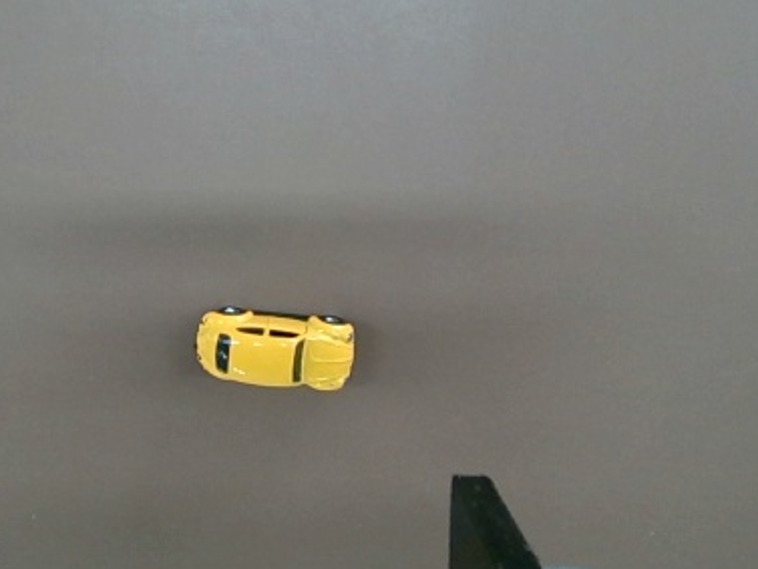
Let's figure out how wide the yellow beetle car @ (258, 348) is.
Something like 4.8 cm.
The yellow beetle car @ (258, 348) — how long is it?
It's about 10.6 cm long.
